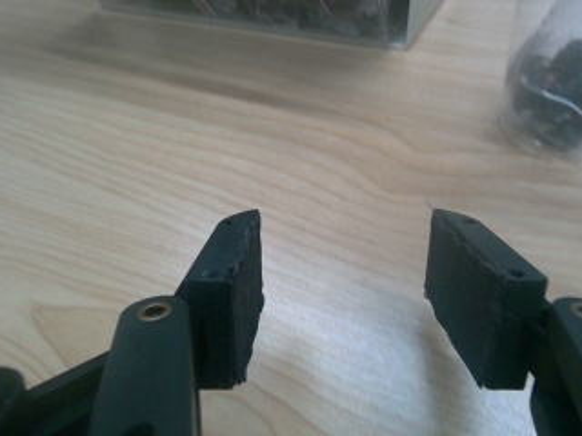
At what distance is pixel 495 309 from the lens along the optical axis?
6.9cm

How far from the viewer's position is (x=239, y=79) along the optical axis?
0.728 ft

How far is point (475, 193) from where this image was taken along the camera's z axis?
14.4 cm

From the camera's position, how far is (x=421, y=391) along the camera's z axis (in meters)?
0.107

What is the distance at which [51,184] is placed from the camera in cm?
19.3

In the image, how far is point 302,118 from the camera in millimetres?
190

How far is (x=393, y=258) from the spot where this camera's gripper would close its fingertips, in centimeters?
3.1

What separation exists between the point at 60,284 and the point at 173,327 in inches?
4.53

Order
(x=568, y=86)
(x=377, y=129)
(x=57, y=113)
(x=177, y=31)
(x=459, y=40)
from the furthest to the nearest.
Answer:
(x=177, y=31) > (x=57, y=113) > (x=459, y=40) > (x=377, y=129) > (x=568, y=86)

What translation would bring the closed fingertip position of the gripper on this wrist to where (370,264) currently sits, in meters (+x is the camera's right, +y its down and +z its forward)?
(0.012, 0.010, 0.023)

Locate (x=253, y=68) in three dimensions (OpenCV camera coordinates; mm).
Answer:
(-21, -86, 227)

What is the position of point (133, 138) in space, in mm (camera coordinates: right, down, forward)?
(-79, -40, 204)

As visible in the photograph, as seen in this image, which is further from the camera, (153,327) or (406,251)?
(406,251)

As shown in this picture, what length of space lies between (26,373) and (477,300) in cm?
14.1

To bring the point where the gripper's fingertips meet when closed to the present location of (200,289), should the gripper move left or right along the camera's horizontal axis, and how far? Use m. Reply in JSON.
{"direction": "left", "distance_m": 0.031}

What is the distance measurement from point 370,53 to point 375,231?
12.0 centimetres

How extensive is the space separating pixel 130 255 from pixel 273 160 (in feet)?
0.230

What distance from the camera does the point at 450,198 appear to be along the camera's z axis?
145mm

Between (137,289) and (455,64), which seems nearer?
(137,289)

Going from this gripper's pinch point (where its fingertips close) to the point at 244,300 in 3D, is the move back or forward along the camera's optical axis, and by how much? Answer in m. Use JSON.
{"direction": "back", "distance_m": 0.031}

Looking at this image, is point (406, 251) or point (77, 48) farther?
point (77, 48)

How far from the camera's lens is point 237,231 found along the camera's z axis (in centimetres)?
9.0

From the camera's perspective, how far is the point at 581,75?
0.124 m

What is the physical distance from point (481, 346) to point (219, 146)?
14.7 cm

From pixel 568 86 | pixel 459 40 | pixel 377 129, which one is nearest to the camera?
pixel 568 86

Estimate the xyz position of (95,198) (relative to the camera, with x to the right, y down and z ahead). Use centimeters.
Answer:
(-8.7, -0.9, 18.1)

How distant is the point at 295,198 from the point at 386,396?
8.1 centimetres
